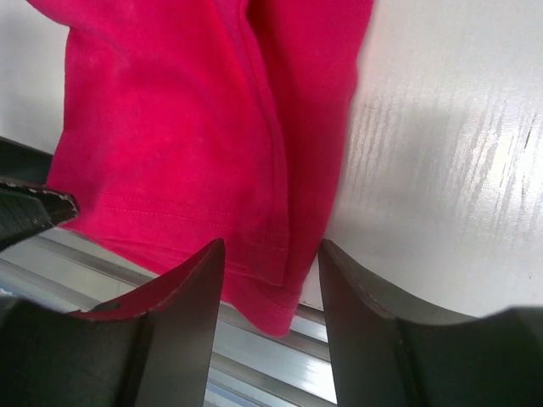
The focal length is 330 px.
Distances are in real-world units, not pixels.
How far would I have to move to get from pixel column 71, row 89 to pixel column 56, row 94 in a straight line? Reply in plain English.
Straight-line distance, pixel column 71, row 89 to pixel column 56, row 94: 3.8 centimetres.
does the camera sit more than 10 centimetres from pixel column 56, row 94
Yes
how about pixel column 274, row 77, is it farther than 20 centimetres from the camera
No
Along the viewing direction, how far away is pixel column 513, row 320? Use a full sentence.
The distance between the lens and pixel column 513, row 320 is 3.5 centimetres.
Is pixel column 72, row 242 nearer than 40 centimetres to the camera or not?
Yes
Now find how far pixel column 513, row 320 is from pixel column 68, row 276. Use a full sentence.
The distance of pixel column 68, row 276 from pixel column 513, row 320 is about 25.3 centimetres.
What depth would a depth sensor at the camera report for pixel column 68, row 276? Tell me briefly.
The camera depth at pixel column 68, row 276 is 22.5 centimetres.
